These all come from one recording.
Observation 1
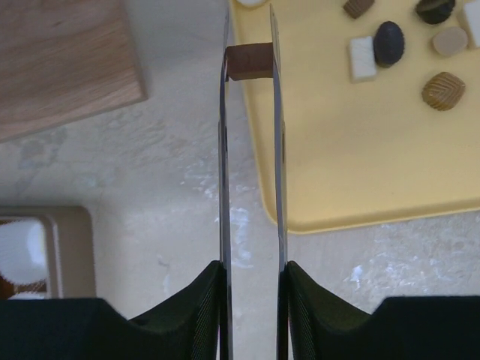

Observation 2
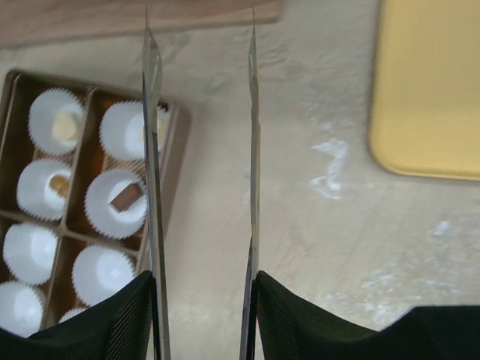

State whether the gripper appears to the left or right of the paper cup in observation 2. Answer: right
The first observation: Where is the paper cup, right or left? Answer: left
